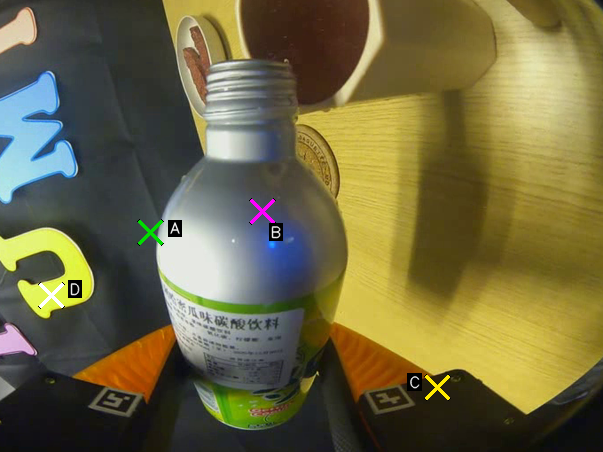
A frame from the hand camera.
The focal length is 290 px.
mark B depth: 75 mm
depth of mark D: 567 mm
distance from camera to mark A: 664 mm
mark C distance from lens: 75 mm
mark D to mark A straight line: 385 mm
